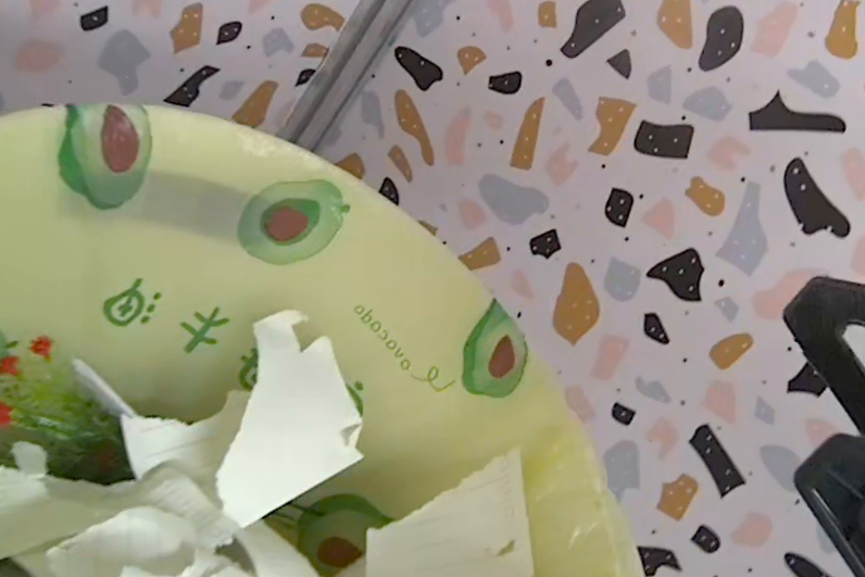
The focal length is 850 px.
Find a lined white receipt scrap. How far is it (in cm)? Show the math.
Position in the image: (463, 546)
Opposite edges: (367, 538), (527, 518)
Size in pixels = sqrt((527 - 367)**2 + (538 - 518)**2) = 161 px
Physical size ~ 6.6 cm
Depth = focal length * physical size / size in pixels = 850 * 6.6 / 161 = 34.8 cm
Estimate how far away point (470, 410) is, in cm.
35.5
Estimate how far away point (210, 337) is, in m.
0.356
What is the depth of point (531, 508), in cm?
32.7
